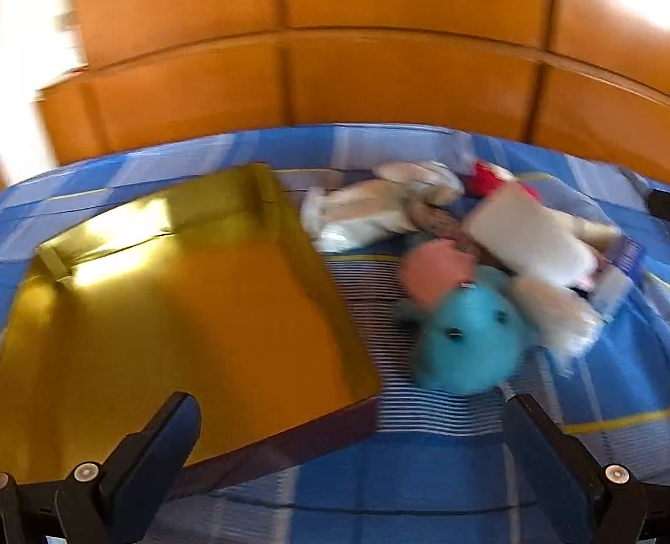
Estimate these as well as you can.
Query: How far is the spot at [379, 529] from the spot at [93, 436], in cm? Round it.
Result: They're about 21 cm apart.
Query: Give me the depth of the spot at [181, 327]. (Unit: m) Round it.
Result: It's roughly 0.27 m from the lens.
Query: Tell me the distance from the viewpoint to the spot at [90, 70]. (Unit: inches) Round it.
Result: The depth is 19 in.
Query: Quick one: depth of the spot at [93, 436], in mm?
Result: Roughly 204 mm.
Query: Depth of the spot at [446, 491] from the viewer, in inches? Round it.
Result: Looks like 7 in.
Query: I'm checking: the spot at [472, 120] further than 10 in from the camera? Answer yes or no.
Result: Yes.
